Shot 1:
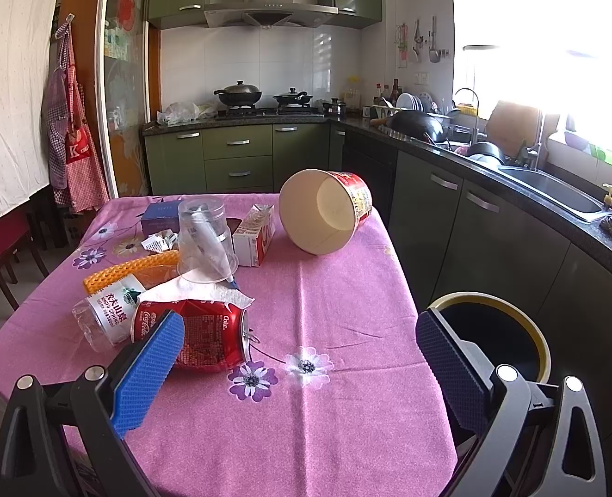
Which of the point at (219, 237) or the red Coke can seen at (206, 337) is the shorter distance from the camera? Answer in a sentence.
Pretty sure it's the red Coke can seen at (206, 337).

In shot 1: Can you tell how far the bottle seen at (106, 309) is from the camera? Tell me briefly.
Depth: 22.2 cm.

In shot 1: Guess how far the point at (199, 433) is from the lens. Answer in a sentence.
Its depth is about 19.9 cm.

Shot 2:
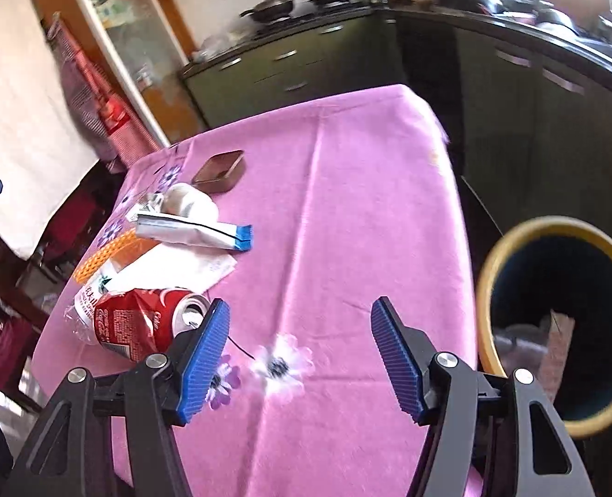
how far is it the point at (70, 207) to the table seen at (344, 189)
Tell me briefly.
177.7 cm

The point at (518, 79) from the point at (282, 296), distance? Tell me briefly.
Somewhere around 74.5 cm.

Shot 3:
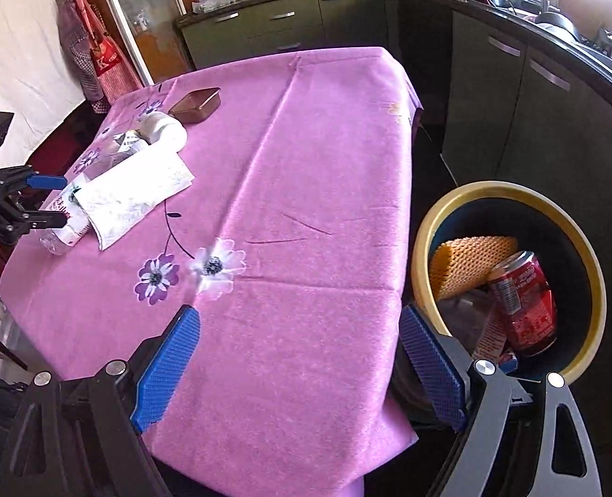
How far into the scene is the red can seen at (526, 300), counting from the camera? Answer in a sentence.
I'd say 23.1 cm.

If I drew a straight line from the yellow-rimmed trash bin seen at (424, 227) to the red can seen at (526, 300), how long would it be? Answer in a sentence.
They're about 14.4 cm apart.

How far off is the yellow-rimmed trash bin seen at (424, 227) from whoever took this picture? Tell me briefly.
25.0 cm, roughly.

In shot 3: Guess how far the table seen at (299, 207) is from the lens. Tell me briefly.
Close to 23.2 cm.

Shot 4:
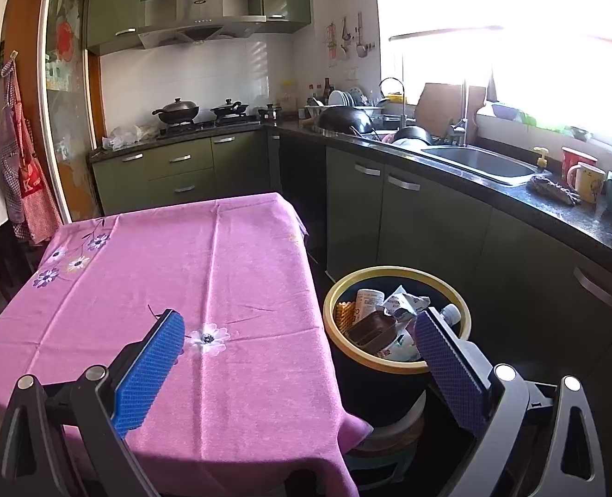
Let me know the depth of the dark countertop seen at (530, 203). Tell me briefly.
Around 43.7 cm.

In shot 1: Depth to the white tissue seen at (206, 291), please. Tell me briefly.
Maybe 30.4 cm.

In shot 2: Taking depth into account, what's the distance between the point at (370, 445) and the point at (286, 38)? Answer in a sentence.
They're about 180.9 cm apart.

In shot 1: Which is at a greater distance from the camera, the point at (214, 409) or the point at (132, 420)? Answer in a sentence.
That would be the point at (214, 409).

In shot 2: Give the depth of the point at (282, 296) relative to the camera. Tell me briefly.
Somewhere near 24.1 cm.

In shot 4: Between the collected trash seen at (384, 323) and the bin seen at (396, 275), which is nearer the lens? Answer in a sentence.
It's the collected trash.

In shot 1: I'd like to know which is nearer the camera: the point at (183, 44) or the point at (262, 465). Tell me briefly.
Looks like the point at (262, 465).

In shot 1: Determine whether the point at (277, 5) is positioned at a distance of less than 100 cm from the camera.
No

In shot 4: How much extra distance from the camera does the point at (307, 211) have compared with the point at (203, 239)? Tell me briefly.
101.6 cm, approximately.

